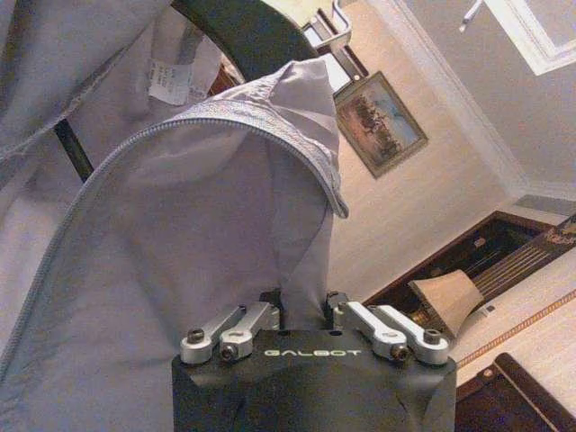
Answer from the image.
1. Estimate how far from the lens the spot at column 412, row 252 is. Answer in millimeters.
3618 millimeters
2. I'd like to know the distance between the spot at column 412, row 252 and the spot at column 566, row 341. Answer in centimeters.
189.4 centimeters
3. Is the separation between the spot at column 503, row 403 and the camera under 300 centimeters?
Yes
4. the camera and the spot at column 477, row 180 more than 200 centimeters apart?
Yes
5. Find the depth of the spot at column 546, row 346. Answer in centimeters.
179.3 centimeters
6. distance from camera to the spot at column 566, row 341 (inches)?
68.7 inches
